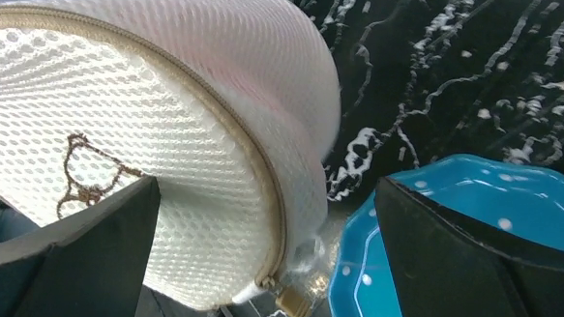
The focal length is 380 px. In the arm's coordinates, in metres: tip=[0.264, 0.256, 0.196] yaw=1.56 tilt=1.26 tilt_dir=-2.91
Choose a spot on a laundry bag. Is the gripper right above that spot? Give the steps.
Laundry bag: at (201, 89)
Going straight down, the gripper lands at: (264, 183)
Error right in the picture ≈ 0.004 m
Error up in the picture ≈ 0.026 m
Picture right, in the arm's axes = (cos(yaw), sin(yaw)) = (cos(1.56), sin(1.56)) = (0.011, 1.000)
Picture up, in the arm's axes = (-sin(yaw), cos(yaw)) = (-1.000, 0.011)
Move = error right × picture right + error up × picture up = 0.004 × (0.011, 1.000) + 0.026 × (-1.000, 0.011) = (-0.026, 0.004) m
Target = tip + move = (0.264, 0.256) + (-0.026, 0.004) = (0.238, 0.260) m
Length of the move = √((-0.026)² + 0.004²) = 0.026 m
Lined up (within 0.02 m)? 0.026 ≥ 0.02, so no
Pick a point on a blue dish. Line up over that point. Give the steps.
Blue dish: at (523, 200)
Going straight down, the gripper lands at: (264, 183)
Error right in the picture ≈ 0.072 m
Error up in the picture ≈ 0.004 m
Picture right, in the arm's axes = (cos(yaw), sin(yaw)) = (cos(1.56), sin(1.56)) = (0.011, 1.000)
Picture up, in the arm's axes = (-sin(yaw), cos(yaw)) = (-1.000, 0.011)
Move = error right × picture right + error up × picture up = 0.072 × (0.011, 1.000) + 0.004 × (-1.000, 0.011) = (-0.003, 0.072) m
Target = tip + move = (0.264, 0.256) + (-0.003, 0.072) = (0.261, 0.328) m
Length of the move = √((-0.003)² + 0.072²) = 0.072 m
Lined up to begin with (within 0.02 m)? 0.072 ≥ 0.02, so no
